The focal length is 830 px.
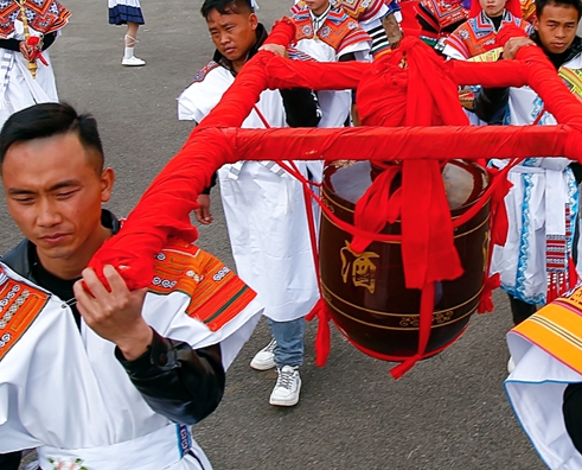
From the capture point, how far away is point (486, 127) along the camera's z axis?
1.74 metres

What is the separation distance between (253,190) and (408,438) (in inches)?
49.8

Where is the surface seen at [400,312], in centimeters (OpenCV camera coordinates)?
(27, 19, 204)

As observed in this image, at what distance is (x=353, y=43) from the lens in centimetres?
421

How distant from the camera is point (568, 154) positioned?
5.81ft

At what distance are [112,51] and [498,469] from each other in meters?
10.3

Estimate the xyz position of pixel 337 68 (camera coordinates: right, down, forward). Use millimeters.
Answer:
(153, -545, 2714)

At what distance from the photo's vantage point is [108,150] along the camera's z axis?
7772 millimetres

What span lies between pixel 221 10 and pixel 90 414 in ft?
7.48

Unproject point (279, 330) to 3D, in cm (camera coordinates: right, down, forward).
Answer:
(-5, 44, 390)

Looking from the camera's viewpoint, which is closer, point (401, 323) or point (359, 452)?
point (401, 323)

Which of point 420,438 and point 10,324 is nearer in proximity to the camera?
point 10,324

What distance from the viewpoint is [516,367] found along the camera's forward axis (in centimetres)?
163

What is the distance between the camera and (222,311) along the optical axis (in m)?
1.79

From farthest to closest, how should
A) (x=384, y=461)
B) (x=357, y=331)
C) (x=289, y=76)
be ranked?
(x=384, y=461) → (x=289, y=76) → (x=357, y=331)

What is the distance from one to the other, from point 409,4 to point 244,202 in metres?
1.35

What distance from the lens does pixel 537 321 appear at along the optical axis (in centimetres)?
156

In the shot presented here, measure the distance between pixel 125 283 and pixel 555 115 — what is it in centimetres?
122

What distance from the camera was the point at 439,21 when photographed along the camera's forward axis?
15.0 feet

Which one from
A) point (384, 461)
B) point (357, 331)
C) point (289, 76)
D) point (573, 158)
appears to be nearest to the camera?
point (573, 158)

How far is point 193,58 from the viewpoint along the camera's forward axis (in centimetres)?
1157

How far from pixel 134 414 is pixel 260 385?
232 centimetres

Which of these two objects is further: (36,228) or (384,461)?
(384,461)
